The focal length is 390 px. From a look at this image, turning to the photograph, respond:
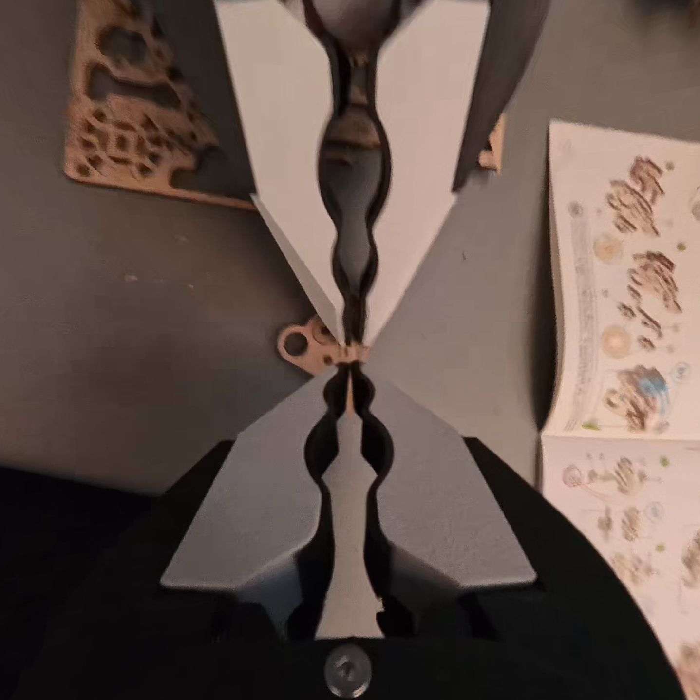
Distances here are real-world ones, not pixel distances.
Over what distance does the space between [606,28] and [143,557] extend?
0.960ft

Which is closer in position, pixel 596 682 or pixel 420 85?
pixel 596 682

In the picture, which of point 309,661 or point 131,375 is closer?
point 309,661

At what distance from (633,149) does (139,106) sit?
9.02 inches

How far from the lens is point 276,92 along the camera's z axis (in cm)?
11.0

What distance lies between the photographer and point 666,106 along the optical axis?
0.214 metres

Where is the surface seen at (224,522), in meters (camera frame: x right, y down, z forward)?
(-0.024, 0.033, 0.071)

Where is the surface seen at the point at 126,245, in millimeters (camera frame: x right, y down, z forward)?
(-93, -41, 171)

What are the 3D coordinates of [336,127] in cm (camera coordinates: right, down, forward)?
(-0.5, -9.5, 18.6)

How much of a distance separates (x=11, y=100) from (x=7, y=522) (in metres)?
0.165

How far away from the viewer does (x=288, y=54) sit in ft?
0.347

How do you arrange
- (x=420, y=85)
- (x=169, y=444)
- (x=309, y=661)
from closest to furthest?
(x=309, y=661), (x=420, y=85), (x=169, y=444)

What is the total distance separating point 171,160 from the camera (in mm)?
175

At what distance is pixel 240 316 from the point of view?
0.174 m

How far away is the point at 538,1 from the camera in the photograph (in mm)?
101

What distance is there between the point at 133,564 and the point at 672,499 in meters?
0.237

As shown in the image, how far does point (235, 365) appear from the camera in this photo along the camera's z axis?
171 millimetres

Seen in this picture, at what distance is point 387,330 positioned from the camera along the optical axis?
0.182 metres

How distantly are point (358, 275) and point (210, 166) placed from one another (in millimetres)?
78

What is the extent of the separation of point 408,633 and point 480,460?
0.130 m

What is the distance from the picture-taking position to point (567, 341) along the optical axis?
17.6 cm

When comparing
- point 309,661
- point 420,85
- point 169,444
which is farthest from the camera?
point 169,444
